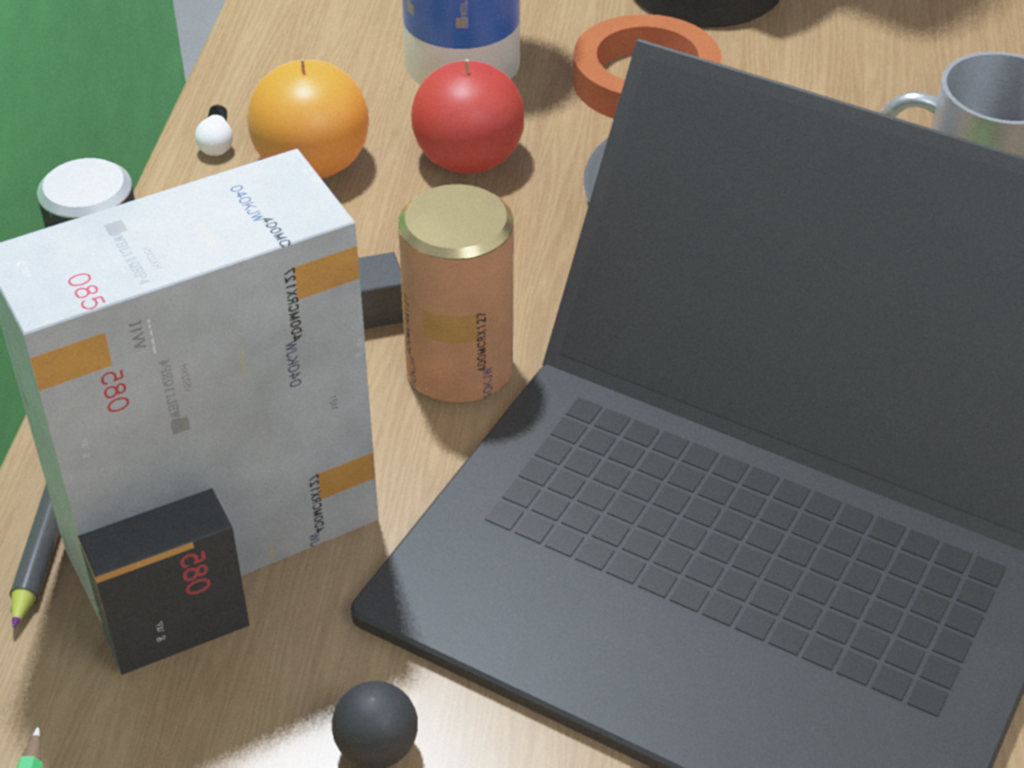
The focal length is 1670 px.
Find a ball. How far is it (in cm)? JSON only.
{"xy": [374, 724], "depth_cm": 80.2}
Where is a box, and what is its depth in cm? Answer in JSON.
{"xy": [166, 580], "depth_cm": 83.7}
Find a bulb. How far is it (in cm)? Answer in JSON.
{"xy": [214, 132], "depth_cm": 117.1}
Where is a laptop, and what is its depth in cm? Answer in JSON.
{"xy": [754, 448], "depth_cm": 97.0}
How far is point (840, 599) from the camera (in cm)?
89.0
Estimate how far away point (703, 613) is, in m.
0.88
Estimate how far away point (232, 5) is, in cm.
133.3
